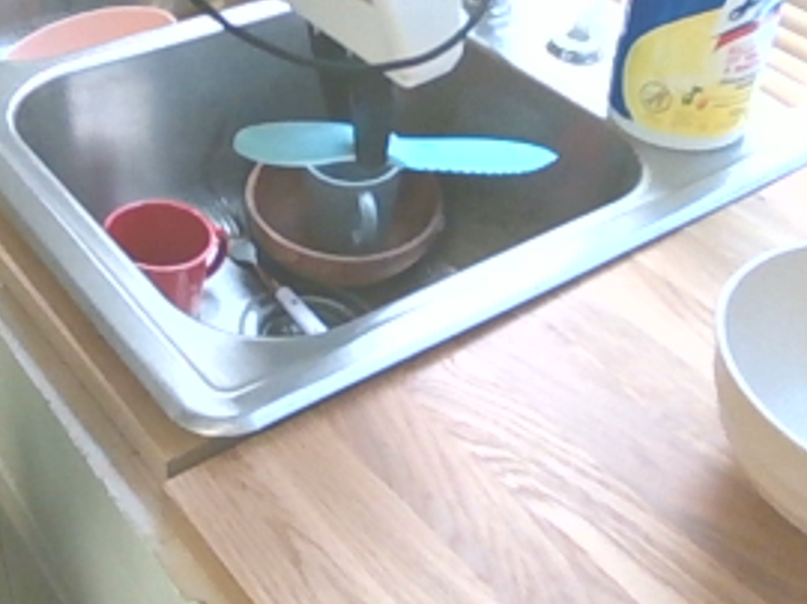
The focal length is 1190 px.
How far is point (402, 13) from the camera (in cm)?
59.5
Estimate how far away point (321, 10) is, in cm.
68.9
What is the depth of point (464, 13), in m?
0.609
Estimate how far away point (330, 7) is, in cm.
67.6
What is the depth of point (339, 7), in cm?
66.5
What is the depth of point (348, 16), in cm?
65.8
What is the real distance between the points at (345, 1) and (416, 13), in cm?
6.7
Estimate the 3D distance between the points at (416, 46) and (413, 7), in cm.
2.0
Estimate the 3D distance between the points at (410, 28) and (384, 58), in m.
0.040
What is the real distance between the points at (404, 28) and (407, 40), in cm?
0.7
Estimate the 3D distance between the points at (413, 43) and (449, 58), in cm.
2.4
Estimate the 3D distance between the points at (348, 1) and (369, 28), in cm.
2.3
